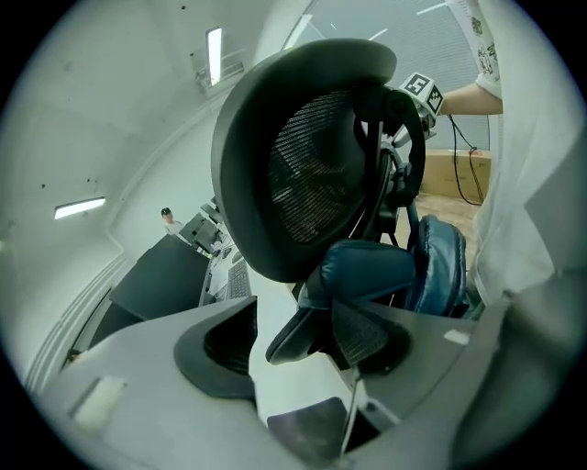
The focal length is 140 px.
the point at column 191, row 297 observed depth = 45.7 cm
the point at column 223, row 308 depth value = 6.2 cm
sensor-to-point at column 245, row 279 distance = 61.2 cm
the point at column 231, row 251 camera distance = 99.0 cm
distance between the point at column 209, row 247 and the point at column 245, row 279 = 96.2 cm
